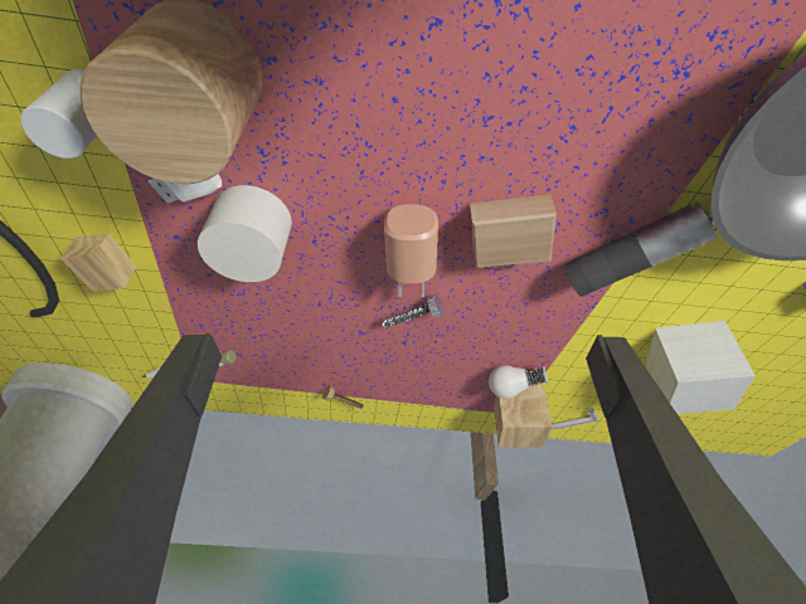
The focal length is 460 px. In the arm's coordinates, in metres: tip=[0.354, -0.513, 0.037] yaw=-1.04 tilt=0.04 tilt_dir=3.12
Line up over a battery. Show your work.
Battery: at (641, 249)
Spot straight below the gripper: (409, 139)
Gap right in the image ≈ 0.118 m
Gap up in the image ≈ -0.048 m
Image right, in the arm's axes = (cos(yaw), sin(yaw)) = (cos(-1.04), sin(-1.04)) = (0.506, -0.862)
Image up, in the arm's axes = (-sin(yaw), cos(yaw)) = (0.862, 0.506)
Move = gap right · image right + gap up · image up = 0.118 · (0.506, -0.862) + (-0.048) · (0.862, 0.506) = (0.018, -0.126) m
New position = tip + move = (0.354, -0.513) + (0.018, -0.126) = (0.372, -0.639) m
Length of the move = √(0.018² + (-0.126)²) = 0.127 m
Already lined up (within 0.02 m)? 0.127 ≥ 0.02, so no
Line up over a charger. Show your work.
Charger: at (411, 244)
Spot straight below the gripper: (409, 139)
Gap right in the image ≈ 0.001 m
Gap up in the image ≈ -0.039 m
Image right, in the arm's axes = (cos(yaw), sin(yaw)) = (cos(-1.04), sin(-1.04)) = (0.506, -0.862)
Image up, in the arm's axes = (-sin(yaw), cos(yaw)) = (0.862, 0.506)
Move = gap right · image right + gap up · image up = 0.001 · (0.506, -0.862) + (-0.039) · (0.862, 0.506) = (-0.033, -0.021) m
New position = tip + move = (0.354, -0.513) + (-0.033, -0.021) = (0.321, -0.534) m
Length of the move = √((-0.033)² + (-0.021)²) = 0.039 m
Already lined up (within 0.02 m)? 0.039 ≥ 0.02, so no
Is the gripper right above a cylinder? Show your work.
Cylinder: at (246, 234)
Spot straight below the gripper: (409, 139)
Gap right in the image ≈ -0.076 m
Gap up in the image ≈ -0.033 m
Image right, in the arm's axes = (cos(yaw), sin(yaw)) = (cos(-1.04), sin(-1.04)) = (0.506, -0.862)
Image up, in the arm's axes = (-sin(yaw), cos(yaw)) = (0.862, 0.506)
Move = gap right · image right + gap up · image up = -0.076 · (0.506, -0.862) + (-0.033) · (0.862, 0.506) = (-0.067, 0.049) m
New position = tip + move = (0.354, -0.513) + (-0.067, 0.049) = (0.287, -0.464) m
Length of the move = √((-0.067)² + 0.049²) = 0.083 m
Lined up (within 0.02 m)? 0.083 ≥ 0.02, so no
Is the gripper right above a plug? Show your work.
Plug: at (185, 190)
Spot straight below the gripper: (409, 139)
Gap right in the image ≈ -0.109 m
Gap up in the image ≈ -0.023 m
Image right, in the arm's axes = (cos(yaw), sin(yaw)) = (cos(-1.04), sin(-1.04)) = (0.506, -0.862)
Image up, in the arm's axes = (-sin(yaw), cos(yaw)) = (0.862, 0.506)
Move = gap right · image right + gap up · image up = -0.109 · (0.506, -0.862) + (-0.023) · (0.862, 0.506) = (-0.075, 0.082) m
New position = tip + move = (0.354, -0.513) + (-0.075, 0.082) = (0.279, -0.431) m
Length of the move = √((-0.075)² + 0.082²) = 0.111 m
Lined up (within 0.02 m)? 0.111 ≥ 0.02, so no
